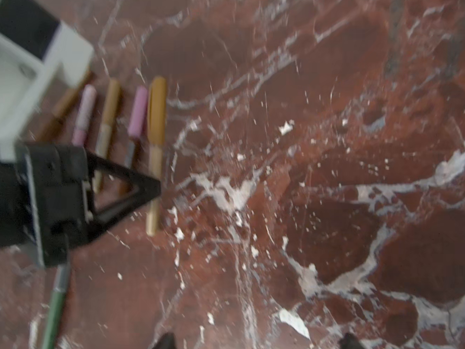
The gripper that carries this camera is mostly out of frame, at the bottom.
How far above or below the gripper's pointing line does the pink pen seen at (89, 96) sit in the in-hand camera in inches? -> up by 2.7
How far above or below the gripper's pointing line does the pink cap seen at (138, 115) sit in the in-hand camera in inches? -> up by 2.1
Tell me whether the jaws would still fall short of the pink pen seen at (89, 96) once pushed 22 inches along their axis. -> No.
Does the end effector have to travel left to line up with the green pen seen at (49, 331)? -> Yes.
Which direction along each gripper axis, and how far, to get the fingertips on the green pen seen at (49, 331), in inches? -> left by 8.9, down by 5.7, forward by 4.7
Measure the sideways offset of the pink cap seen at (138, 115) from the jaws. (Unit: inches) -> left by 5.3
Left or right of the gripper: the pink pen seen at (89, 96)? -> left
